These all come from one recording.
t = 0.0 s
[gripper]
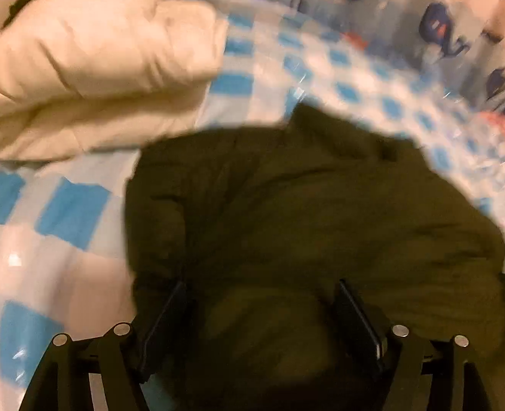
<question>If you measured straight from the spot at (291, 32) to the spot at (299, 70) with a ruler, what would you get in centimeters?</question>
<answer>16.1 cm.</answer>
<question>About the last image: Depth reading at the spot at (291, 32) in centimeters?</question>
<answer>42.1 cm.</answer>
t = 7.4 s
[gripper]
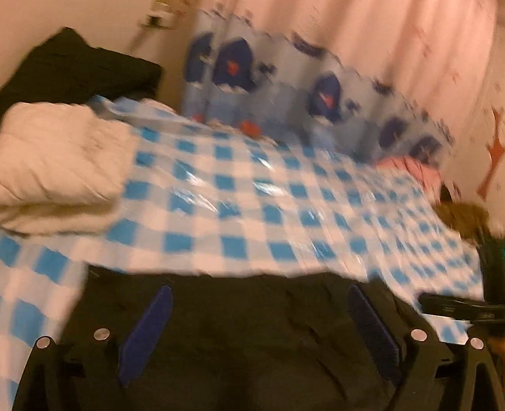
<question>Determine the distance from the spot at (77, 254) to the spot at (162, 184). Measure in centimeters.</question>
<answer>25.3 cm.</answer>
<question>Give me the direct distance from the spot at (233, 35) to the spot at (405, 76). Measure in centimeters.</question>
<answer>82.0 cm.</answer>
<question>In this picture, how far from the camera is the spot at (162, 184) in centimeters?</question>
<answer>51.3 cm.</answer>
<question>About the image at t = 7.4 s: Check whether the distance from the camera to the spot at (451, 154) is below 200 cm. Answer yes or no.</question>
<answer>Yes.</answer>
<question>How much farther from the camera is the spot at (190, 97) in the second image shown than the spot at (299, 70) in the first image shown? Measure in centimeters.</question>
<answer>42.5 cm.</answer>
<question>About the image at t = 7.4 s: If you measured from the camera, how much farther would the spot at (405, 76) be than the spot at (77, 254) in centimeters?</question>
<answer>54.4 cm.</answer>
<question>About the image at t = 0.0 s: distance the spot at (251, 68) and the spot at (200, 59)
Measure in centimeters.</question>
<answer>14.8 cm.</answer>
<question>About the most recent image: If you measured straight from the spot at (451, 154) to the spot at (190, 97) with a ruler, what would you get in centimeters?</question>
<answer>166.0 cm.</answer>
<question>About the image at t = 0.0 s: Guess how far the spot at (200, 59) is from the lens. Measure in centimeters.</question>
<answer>19.2 cm.</answer>
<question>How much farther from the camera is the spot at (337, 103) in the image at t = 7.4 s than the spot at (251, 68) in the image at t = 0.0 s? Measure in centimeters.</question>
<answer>58.7 cm.</answer>
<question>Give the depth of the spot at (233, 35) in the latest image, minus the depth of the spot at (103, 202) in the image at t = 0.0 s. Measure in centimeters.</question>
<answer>53.8 cm.</answer>
